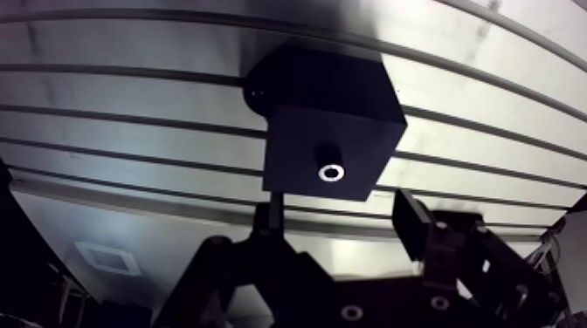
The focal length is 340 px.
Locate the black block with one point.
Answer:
(323, 95)

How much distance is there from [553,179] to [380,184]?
0.807 ft

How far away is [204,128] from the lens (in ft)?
0.919

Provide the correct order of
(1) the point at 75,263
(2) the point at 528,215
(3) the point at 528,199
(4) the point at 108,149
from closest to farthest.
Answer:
1. (4) the point at 108,149
2. (3) the point at 528,199
3. (2) the point at 528,215
4. (1) the point at 75,263

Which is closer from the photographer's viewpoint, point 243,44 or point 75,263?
point 243,44

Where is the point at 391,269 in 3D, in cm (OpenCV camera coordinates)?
(16.0, 14.7, 44.9)

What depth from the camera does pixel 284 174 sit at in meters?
0.212

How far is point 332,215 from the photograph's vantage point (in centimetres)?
37.1

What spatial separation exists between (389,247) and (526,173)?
195 millimetres

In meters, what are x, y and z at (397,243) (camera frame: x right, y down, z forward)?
(0.143, 0.094, 0.389)

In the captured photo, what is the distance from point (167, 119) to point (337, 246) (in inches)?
9.73

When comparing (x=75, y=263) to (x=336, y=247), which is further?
(x=75, y=263)

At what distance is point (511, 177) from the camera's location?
316mm

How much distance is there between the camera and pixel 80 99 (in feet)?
0.824

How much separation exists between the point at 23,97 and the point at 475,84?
0.403m

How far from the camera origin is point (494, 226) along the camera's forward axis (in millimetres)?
395

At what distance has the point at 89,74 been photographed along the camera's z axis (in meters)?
0.233

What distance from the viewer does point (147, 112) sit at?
0.867ft
